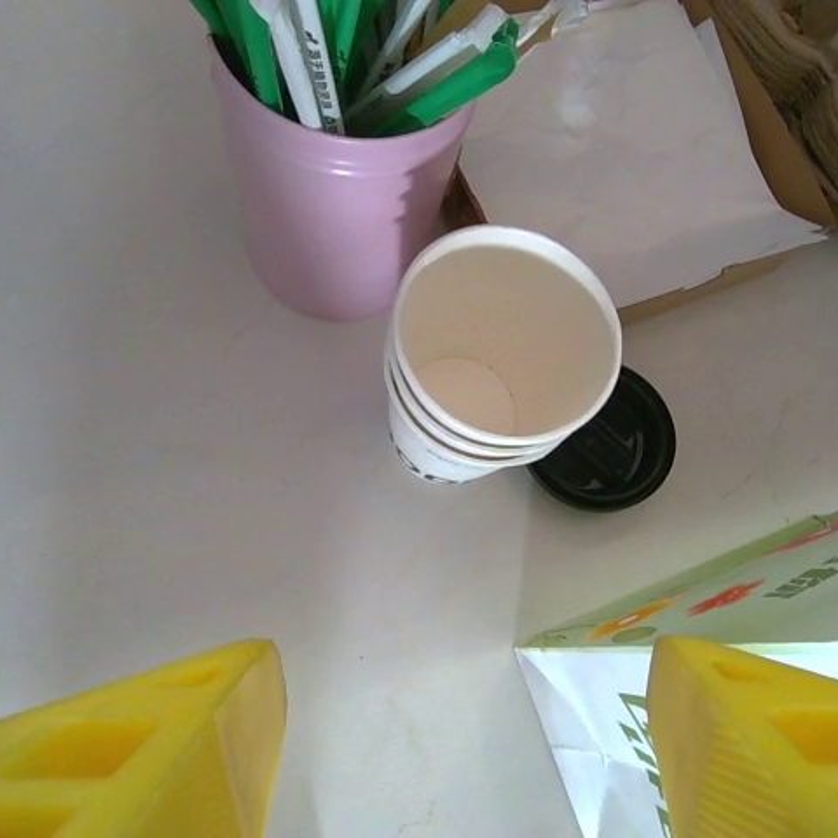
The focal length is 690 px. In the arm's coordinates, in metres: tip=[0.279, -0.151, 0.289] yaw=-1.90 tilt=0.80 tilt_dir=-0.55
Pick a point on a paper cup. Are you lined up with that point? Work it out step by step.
Paper cup: pixel (507, 327)
Where the gripper would land, going straight down: (352, 656)
Error right in the picture ≈ 0.062 m
Error up in the picture ≈ 0.149 m
Picture right, in the arm's axes = (cos(yaw), sin(yaw)) = (cos(-1.90), sin(-1.90)) = (-0.323, -0.946)
Picture up, in the arm's axes = (-sin(yaw), cos(yaw)) = (0.946, -0.323)
Move = error right × picture right + error up × picture up = 0.062 × (-0.323, -0.946) + 0.149 × (0.946, -0.323) = (0.121, -0.107) m
New position = tip + move = (0.279, -0.151) + (0.121, -0.107) = (0.400, -0.258) m
Distance to move = √(0.121² + (-0.107)²) = 0.162 m
Lined up (within 0.02 m)? 0.162 ≥ 0.02, so no
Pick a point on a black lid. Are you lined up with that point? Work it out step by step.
Black lid: pixel (615, 461)
Where the gripper would land, going straight down: (352, 656)
Error right in the picture ≈ 0.145 m
Error up in the picture ≈ 0.104 m
Picture right, in the arm's axes = (cos(yaw), sin(yaw)) = (cos(-1.90), sin(-1.90)) = (-0.323, -0.946)
Picture up, in the arm's axes = (-sin(yaw), cos(yaw)) = (0.946, -0.323)
Move = error right × picture right + error up × picture up = 0.145 × (-0.323, -0.946) + 0.104 × (0.946, -0.323) = (0.052, -0.171) m
New position = tip + move = (0.279, -0.151) + (0.052, -0.171) = (0.331, -0.322) m
Distance to move = √(0.052² + (-0.171)²) = 0.179 m
Lined up (within 0.02 m)? 0.179 ≥ 0.02, so no
